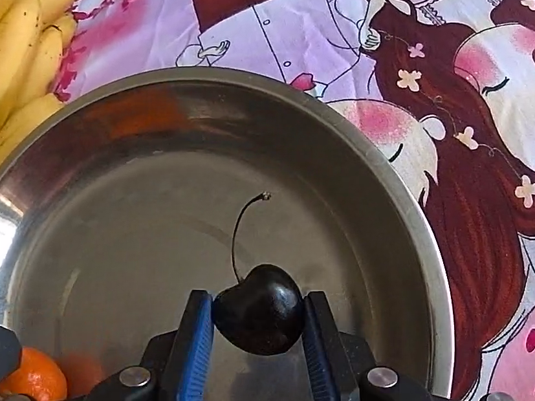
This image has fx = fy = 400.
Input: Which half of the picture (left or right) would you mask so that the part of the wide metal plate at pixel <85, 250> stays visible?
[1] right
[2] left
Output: [1] right
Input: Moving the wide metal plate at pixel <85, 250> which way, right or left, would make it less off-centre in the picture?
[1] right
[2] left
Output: [1] right
